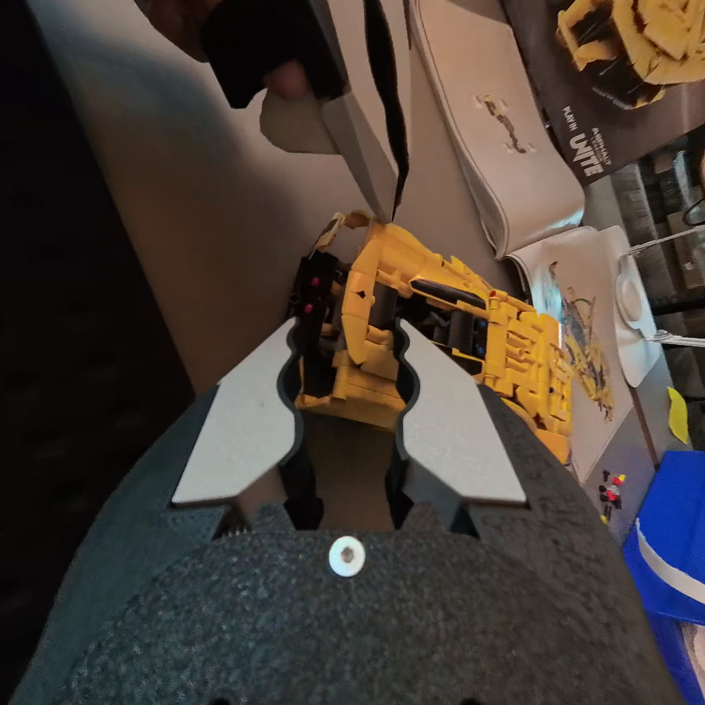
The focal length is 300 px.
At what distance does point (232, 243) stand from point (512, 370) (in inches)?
7.04

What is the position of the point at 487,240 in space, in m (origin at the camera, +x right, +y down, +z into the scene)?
(0.135, -0.112, 0.296)

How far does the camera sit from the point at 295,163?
19.8cm

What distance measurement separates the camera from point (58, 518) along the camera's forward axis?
0.347ft

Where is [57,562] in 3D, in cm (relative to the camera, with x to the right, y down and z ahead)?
(-10.4, 7.4, 10.4)

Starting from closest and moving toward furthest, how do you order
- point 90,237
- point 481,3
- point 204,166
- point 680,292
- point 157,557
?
point 157,557
point 90,237
point 204,166
point 481,3
point 680,292

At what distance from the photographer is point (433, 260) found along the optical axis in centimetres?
18.2

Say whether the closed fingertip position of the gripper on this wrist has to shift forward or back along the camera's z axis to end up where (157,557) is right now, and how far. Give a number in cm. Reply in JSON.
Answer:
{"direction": "back", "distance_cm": 9.9}

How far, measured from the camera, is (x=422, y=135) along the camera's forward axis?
26.8 cm

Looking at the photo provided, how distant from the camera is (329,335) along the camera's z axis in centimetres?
16.3

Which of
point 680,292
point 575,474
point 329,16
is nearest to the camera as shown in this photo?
point 329,16

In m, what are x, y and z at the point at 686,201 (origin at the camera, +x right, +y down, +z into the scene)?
(2.834, -1.281, 2.507)

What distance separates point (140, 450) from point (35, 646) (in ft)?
0.212

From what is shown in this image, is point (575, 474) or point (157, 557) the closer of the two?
point (157, 557)

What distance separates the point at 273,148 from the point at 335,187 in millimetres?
46

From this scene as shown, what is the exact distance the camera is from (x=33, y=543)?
0.334 ft

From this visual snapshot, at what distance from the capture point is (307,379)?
0.152 meters

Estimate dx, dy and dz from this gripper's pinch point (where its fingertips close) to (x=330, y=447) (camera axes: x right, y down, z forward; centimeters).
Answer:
(-1.3, 7.4, 3.1)

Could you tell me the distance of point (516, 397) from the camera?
0.579ft

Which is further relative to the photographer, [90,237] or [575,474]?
[575,474]

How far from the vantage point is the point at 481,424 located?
0.259 feet

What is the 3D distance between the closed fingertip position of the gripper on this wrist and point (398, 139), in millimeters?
96

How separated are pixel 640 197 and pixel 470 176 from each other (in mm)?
3617

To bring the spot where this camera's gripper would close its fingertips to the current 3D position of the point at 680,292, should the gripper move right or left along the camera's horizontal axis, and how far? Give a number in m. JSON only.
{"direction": "right", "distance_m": 3.021}

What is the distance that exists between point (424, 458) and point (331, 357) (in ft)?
0.316

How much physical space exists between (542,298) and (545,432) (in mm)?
153

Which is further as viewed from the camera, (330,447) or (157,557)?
(330,447)
